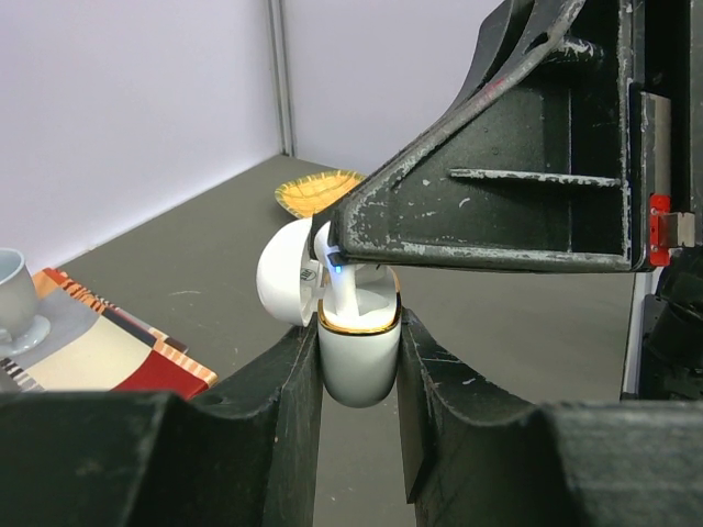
### Depth to the spot at (223, 201), please. Report lengths in cm. Use a full sentence.
From the viewpoint of this photo, the spot at (223, 201) is 76.4 centimetres away.

### Is the spot at (527, 54) out past 27 centimetres from the camera? (yes/no)
No.

### From the spot at (223, 201), how far is the spot at (285, 300), in cm? Use a full sentence.
The actual distance between the spot at (223, 201) and the spot at (285, 300) is close to 70.3 centimetres.

### is the spot at (285, 300) more distant from the lens than the spot at (157, 380)
(yes/no)
No.

### Give me the direct distance from the spot at (651, 495) to the spot at (157, 380). Report lengths in cm. Use a full sentence.
The distance of the spot at (651, 495) from the spot at (157, 380) is about 47.3 centimetres.

